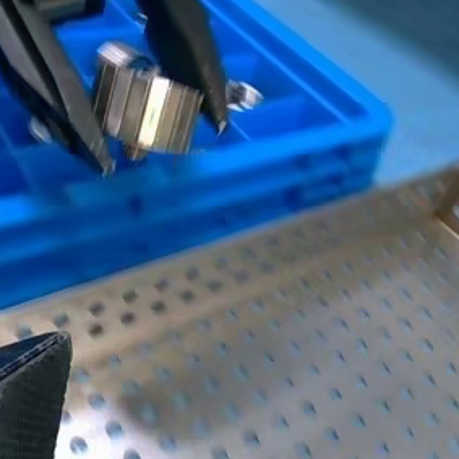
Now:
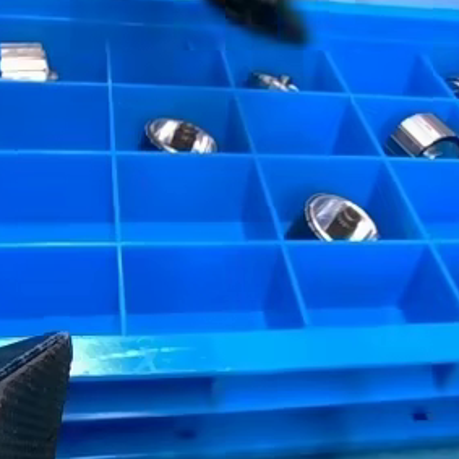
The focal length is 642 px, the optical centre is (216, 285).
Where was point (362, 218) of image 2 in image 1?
hidden
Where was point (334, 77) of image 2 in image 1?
hidden
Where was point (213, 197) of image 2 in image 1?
out of view
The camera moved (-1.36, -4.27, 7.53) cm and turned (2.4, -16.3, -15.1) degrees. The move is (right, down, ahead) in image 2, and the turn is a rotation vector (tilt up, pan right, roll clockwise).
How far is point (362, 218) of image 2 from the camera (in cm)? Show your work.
Same point in image 1: hidden, so can't triangulate
Depth: about 23.6 cm
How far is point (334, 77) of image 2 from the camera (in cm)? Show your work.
Same point in image 1: hidden, so can't triangulate
Depth: about 29.8 cm
